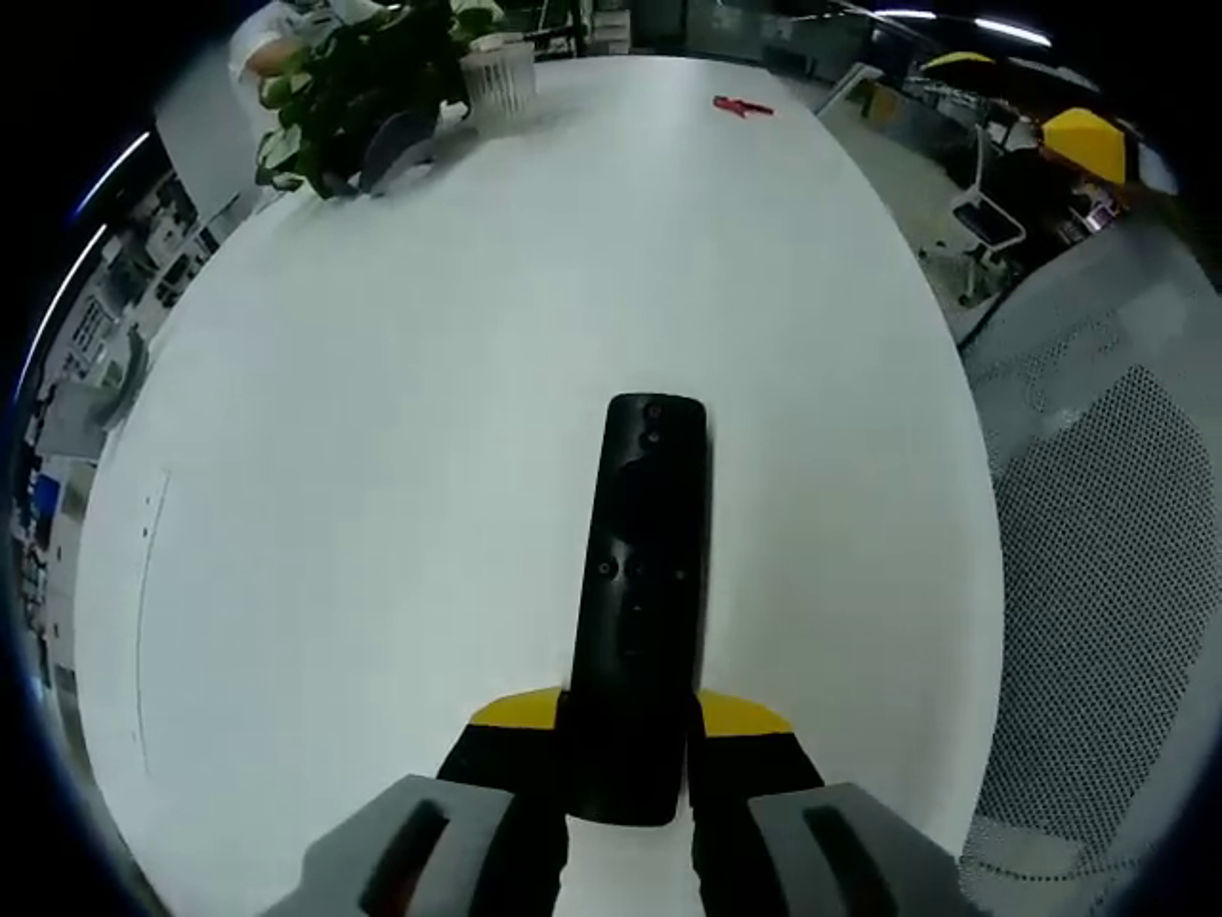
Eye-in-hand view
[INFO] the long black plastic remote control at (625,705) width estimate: 3.7 cm
